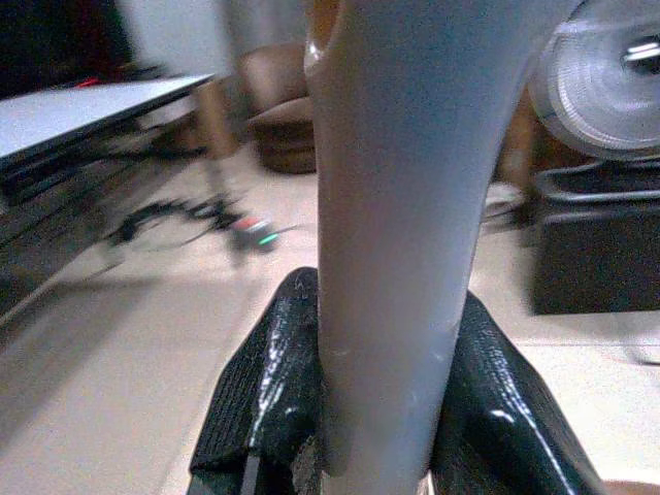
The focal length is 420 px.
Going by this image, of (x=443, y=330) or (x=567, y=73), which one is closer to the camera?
(x=443, y=330)

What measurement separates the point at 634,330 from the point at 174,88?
1274 mm

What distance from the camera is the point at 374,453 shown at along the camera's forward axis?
0.067 meters

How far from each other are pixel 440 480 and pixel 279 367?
3.2 centimetres

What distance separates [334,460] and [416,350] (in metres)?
0.028

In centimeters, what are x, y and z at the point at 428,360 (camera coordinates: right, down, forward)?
(1.3, 1.5, 5.9)

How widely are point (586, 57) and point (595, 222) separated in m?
0.376

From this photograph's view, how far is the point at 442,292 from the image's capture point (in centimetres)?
5.5

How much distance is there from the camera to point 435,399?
6.3cm

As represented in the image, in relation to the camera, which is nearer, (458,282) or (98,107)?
(458,282)

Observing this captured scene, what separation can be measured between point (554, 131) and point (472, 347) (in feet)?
3.658

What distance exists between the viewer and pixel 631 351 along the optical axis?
97.8cm

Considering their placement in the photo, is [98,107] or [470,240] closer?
[470,240]

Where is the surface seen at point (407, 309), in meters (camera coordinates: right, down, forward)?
(0.009, 0.008, 0.055)

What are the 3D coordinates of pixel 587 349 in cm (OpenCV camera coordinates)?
(59.1, 23.5, 99.7)

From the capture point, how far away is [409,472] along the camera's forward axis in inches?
2.75

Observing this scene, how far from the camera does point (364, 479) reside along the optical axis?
70 millimetres

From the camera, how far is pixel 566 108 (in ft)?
3.232

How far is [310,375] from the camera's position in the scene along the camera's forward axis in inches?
2.40

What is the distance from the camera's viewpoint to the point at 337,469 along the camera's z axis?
0.234 ft

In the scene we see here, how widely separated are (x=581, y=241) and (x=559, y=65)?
412mm
